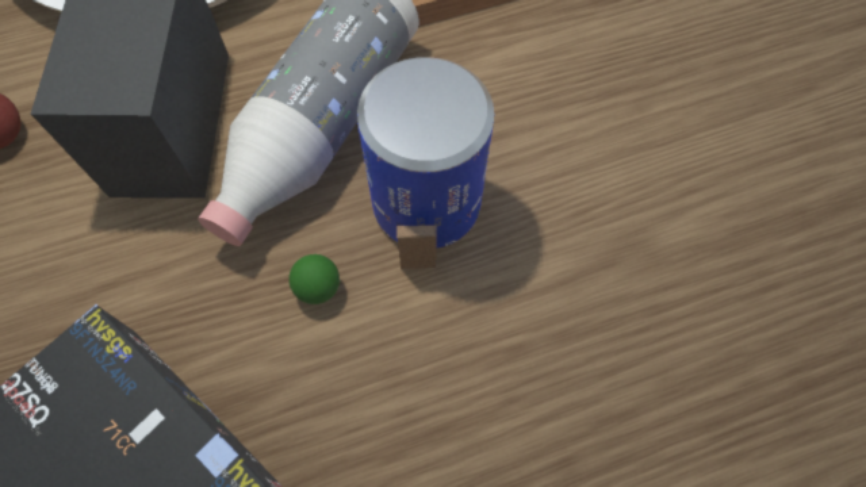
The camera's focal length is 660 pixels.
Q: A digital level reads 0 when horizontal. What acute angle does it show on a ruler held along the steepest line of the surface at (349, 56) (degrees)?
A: 33
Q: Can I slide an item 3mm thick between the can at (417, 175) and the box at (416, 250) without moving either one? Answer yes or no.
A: Yes
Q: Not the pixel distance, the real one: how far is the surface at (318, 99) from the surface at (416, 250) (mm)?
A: 114
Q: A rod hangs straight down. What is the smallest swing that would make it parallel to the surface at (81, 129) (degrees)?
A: 0
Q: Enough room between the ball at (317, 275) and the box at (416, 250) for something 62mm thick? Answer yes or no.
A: No
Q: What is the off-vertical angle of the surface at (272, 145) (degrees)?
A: 58
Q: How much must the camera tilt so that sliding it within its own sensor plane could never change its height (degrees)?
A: 24
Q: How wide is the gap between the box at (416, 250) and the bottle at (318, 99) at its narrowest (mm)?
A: 70
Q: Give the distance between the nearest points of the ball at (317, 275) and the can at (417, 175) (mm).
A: 41
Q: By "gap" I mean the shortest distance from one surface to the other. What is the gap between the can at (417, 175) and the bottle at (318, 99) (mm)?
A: 27
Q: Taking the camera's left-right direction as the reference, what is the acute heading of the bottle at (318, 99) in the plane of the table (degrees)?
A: 63
